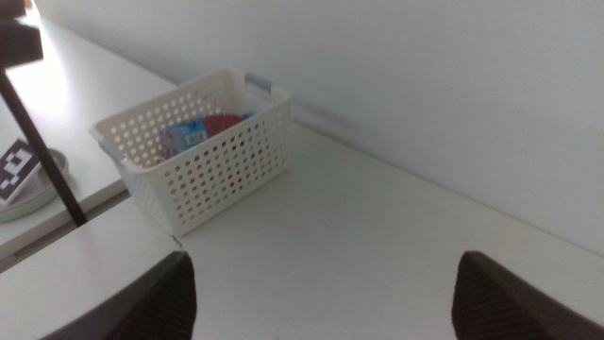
From this vantage point, how far off is the marker at (20, 179)? Report lengths in meters.
=> 0.728 metres.
Please give distance of the dark pole at (42, 150) from the blue label at (184, 135). Report lengths in meters.
=> 0.196 metres.
Please report the distance between the lens and the dark pole at (42, 150). Report lengths in meters.
=> 0.603 metres.
Which object, the dustbin at (222, 170) or the surface at (485, 37), has more distance to the camera?
=> The dustbin at (222, 170).
In this picture, how far from the camera is the surface at (125, 318)? Report lengths in meters.
=> 0.082 metres.
